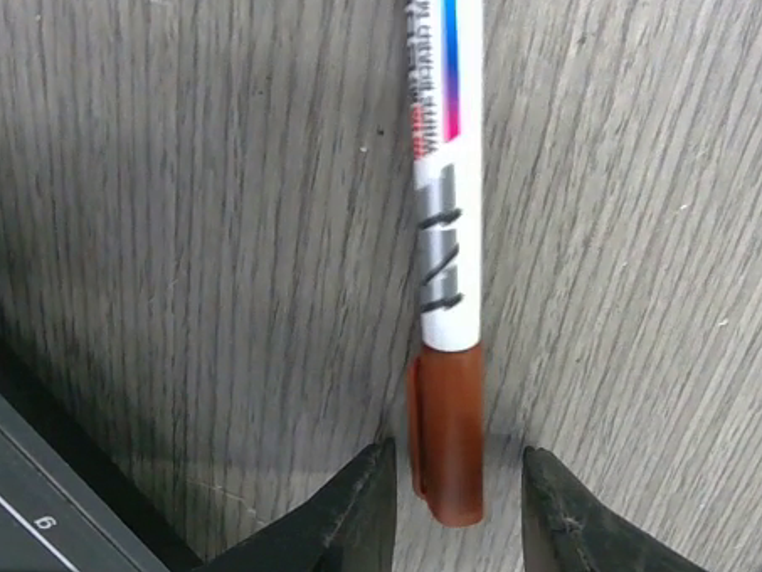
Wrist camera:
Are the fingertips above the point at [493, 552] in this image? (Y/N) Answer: Y
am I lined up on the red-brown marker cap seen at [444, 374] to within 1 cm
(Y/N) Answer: N
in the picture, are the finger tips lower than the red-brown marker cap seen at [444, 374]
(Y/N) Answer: Y
